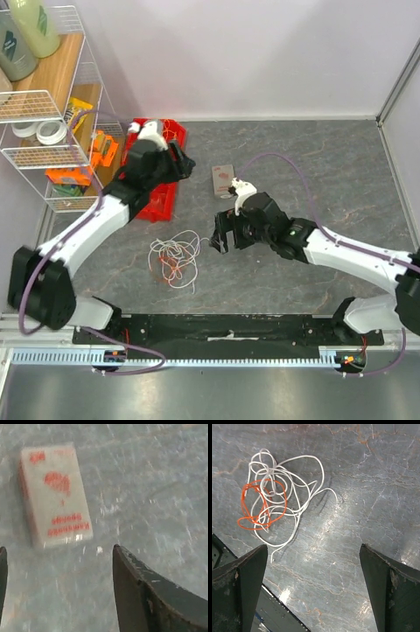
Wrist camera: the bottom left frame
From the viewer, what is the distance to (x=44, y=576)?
13.94 inches

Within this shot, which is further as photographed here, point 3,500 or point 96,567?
point 96,567

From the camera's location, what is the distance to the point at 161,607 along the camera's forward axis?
0.08m

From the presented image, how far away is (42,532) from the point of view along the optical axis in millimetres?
332

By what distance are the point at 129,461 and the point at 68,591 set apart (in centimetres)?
20.6

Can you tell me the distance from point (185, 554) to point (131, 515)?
0.367 ft

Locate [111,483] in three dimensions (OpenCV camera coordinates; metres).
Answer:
(0.008, -0.061, 0.431)

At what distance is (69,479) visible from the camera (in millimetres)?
361

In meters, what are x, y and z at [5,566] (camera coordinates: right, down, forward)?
(-0.047, 0.018, 0.146)

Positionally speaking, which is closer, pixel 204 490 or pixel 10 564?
pixel 10 564

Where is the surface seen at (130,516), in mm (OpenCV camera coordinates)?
(36, -16, 442)

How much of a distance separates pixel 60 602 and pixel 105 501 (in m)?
0.14

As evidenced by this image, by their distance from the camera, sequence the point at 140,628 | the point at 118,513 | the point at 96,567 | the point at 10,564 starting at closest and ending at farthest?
the point at 140,628 < the point at 10,564 < the point at 96,567 < the point at 118,513

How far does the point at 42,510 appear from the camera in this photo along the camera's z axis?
335 millimetres

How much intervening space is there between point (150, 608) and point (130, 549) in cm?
34.3

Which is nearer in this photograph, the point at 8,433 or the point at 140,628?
the point at 140,628

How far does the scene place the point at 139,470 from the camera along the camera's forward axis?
0.47 metres

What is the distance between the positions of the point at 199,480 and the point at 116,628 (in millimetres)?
283

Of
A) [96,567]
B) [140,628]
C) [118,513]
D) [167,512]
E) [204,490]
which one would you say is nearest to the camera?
[140,628]

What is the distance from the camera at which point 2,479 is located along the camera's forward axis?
341mm

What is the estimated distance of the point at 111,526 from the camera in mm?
419

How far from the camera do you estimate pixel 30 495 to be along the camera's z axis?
0.33 m

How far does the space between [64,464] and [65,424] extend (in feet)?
0.25
